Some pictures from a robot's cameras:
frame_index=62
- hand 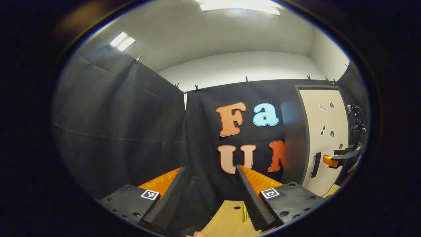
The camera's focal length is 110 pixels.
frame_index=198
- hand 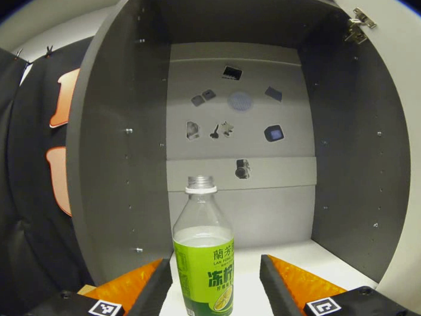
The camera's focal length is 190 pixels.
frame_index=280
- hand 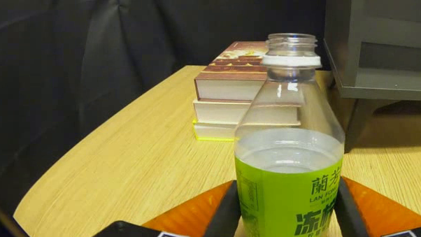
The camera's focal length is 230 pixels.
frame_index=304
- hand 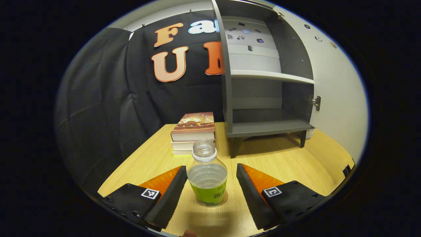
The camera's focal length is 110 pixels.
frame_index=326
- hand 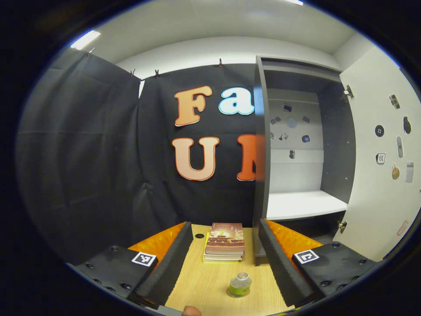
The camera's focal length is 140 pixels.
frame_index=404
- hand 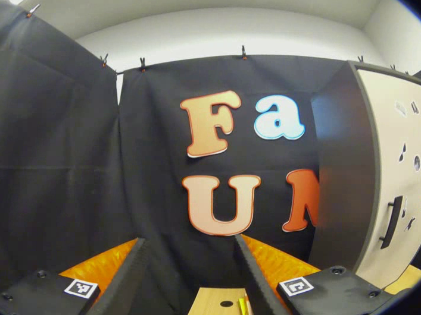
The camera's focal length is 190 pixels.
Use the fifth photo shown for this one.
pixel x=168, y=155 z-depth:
98.2 cm
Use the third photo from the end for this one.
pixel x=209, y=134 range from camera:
38.4 cm
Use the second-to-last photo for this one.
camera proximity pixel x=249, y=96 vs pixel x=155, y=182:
pixel x=249, y=96
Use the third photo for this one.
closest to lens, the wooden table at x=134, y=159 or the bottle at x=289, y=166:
the bottle
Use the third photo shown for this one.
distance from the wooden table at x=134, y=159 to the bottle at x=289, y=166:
32.1 cm
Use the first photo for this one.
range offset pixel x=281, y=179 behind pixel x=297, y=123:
12.9 cm
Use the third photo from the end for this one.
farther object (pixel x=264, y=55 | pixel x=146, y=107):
pixel x=146, y=107
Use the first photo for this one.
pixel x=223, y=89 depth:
109.5 cm
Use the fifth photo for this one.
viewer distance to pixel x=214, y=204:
89.1 cm
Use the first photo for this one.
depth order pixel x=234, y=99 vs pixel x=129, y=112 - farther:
pixel x=234, y=99
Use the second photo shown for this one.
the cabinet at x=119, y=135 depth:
19.9 cm
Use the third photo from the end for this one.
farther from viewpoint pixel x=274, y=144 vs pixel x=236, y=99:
pixel x=236, y=99
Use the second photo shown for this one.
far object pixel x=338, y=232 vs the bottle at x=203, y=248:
pixel x=338, y=232
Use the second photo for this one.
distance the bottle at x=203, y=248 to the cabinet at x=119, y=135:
16.2 cm
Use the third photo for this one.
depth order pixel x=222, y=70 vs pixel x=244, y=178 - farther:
pixel x=222, y=70
